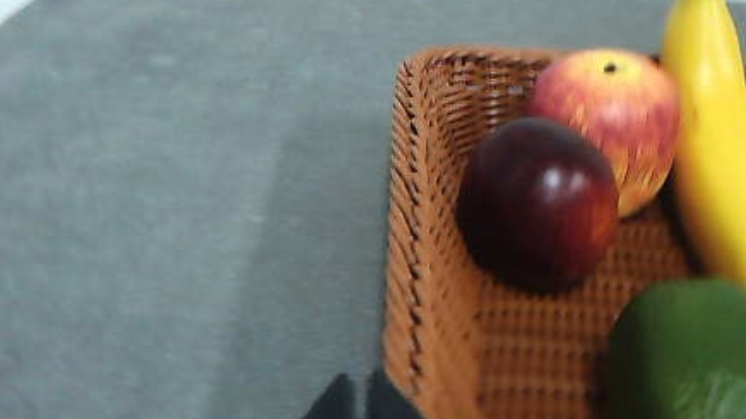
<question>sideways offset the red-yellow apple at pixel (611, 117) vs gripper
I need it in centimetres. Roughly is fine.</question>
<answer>10 centimetres right.</answer>
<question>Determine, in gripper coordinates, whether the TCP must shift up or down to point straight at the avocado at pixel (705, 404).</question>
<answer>Down.</answer>
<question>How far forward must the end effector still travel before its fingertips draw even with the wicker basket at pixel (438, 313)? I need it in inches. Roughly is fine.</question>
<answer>4 inches.</answer>
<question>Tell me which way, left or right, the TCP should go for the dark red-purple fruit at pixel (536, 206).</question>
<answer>Right.</answer>
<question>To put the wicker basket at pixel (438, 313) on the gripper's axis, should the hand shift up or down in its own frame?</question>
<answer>Down.</answer>
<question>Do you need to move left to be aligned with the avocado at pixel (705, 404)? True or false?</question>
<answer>False.</answer>
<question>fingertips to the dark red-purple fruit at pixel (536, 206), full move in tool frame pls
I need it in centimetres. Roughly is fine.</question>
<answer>6 centimetres right, 3 centimetres down and 17 centimetres forward.</answer>
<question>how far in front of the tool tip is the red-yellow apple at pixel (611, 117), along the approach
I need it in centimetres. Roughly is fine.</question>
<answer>22 centimetres.</answer>
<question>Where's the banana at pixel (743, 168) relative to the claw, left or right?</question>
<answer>Right.</answer>
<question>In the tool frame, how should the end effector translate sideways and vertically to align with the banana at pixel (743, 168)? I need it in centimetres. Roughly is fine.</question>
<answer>16 centimetres right and 3 centimetres down.</answer>
